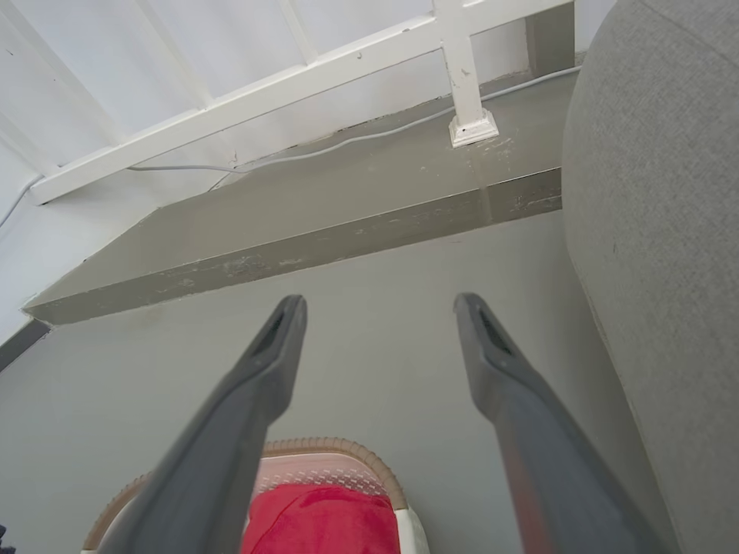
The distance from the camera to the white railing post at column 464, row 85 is 55cm.
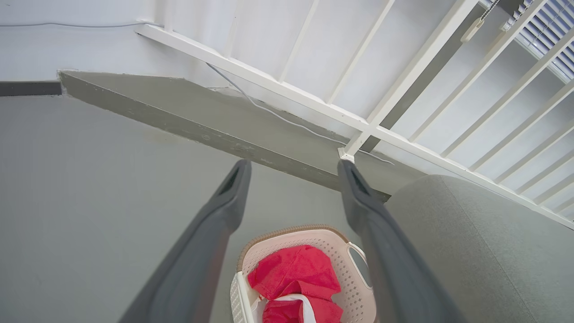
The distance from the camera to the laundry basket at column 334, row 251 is 55cm.
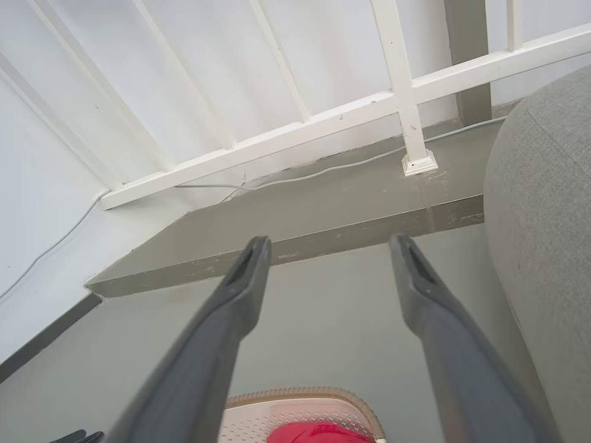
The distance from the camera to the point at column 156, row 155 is 78cm.
